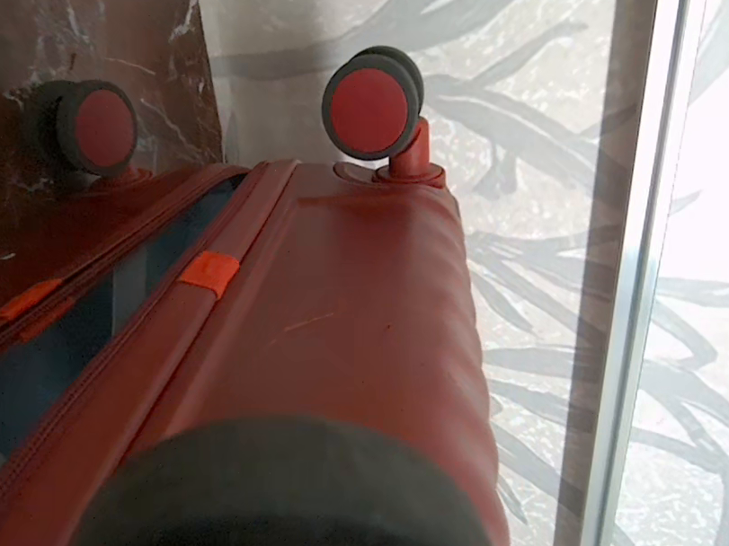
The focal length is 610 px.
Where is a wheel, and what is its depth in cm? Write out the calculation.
Position in the image: (84, 115)
Edge pixels: (35, 129), (137, 127)
Apparent size = √((137 − 35)² + (129 − 127)²) = 102 px
Real size ≈ 6.6 cm
Depth = focal length × real size ÷ apparent size = 610 × 6.6 ÷ 102 = 39.5 cm
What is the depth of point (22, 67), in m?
0.380
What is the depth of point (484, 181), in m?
0.558
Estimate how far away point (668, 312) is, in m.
0.548
